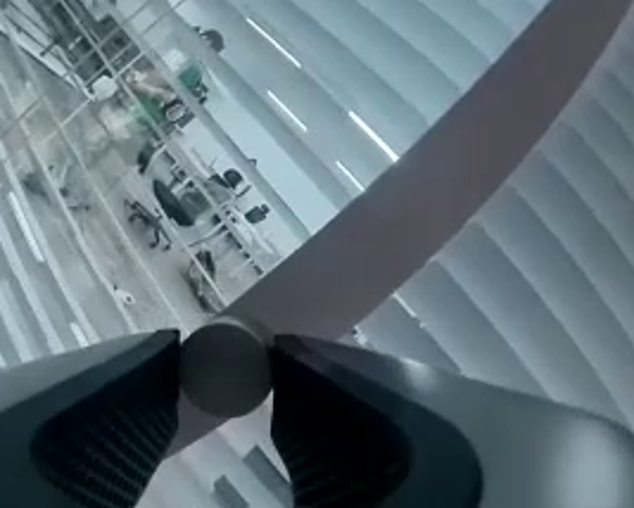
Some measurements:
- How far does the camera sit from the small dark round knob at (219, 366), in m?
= 0.113
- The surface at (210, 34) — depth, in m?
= 0.163
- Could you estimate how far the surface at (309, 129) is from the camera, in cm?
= 16.1
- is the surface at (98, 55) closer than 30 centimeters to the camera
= yep
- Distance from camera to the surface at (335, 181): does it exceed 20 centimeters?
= nope
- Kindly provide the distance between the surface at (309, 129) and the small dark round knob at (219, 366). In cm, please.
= 10.9
